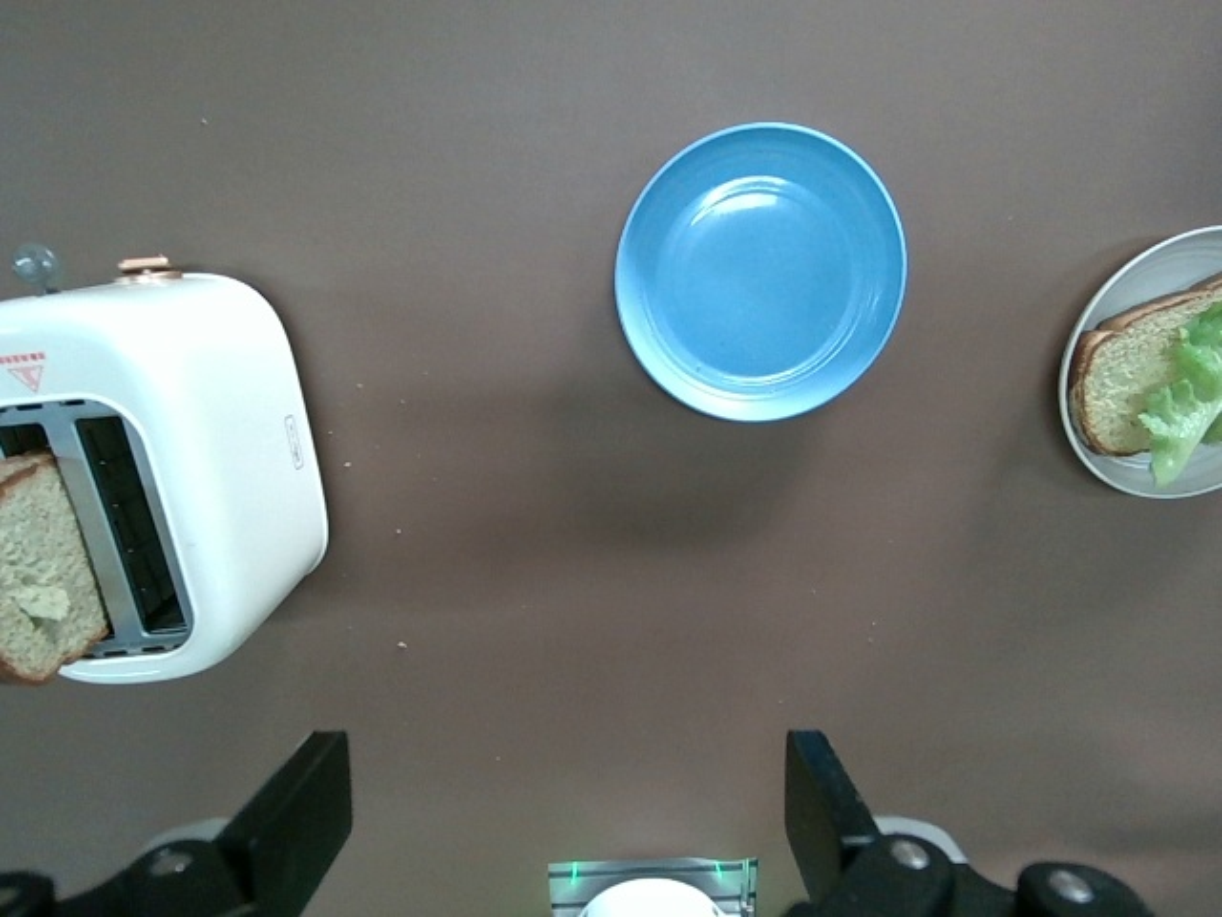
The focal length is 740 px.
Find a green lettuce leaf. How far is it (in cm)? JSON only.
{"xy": [1180, 415], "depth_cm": 50.6}
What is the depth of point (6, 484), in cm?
36.4
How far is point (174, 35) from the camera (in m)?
0.470
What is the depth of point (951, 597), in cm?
60.8
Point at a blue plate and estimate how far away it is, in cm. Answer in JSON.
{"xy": [760, 266], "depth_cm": 51.8}
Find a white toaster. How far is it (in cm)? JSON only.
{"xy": [155, 377], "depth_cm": 38.0}
